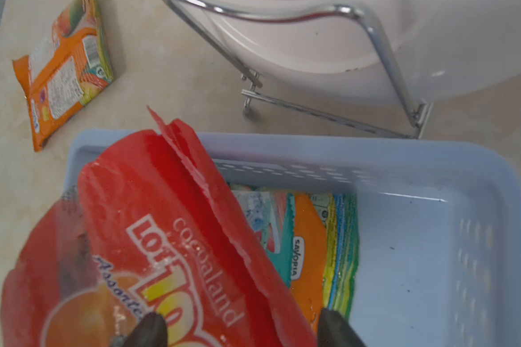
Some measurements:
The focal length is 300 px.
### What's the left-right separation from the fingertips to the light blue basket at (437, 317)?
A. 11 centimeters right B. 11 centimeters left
A. 11 centimeters right

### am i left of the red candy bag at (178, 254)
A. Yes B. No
B. No

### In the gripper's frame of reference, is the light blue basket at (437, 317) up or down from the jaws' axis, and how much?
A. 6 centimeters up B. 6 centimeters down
B. 6 centimeters down

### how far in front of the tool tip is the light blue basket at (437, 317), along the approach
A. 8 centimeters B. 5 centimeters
B. 5 centimeters

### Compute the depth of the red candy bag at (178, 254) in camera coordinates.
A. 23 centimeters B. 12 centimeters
B. 12 centimeters

